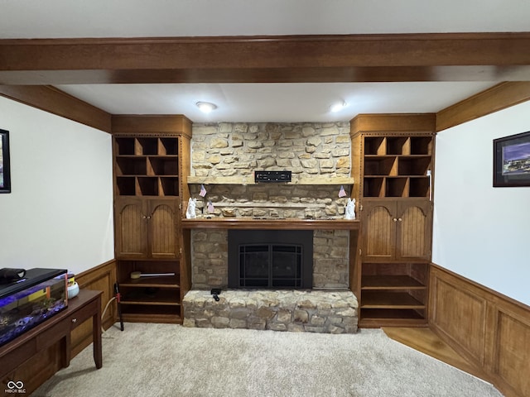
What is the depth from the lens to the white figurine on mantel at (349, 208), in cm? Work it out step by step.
Opposite edges: (349, 197), (349, 219)
True size across the line of sight ≈ 28.2 cm
Size in the image = 219 - 197 = 22 px
Focal length ≈ 230 px
Depth = focal length * true size / size in the image = 230 * 28.2 / 22 = 294.8 cm
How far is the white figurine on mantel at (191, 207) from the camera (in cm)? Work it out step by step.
Opposite edges: (191, 197), (191, 219)
True size across the line of sight ≈ 28.4 cm
Size in the image = 219 - 197 = 22 px
Depth = focal length * true size / size in the image = 230 * 28.4 / 22 = 296.9 cm
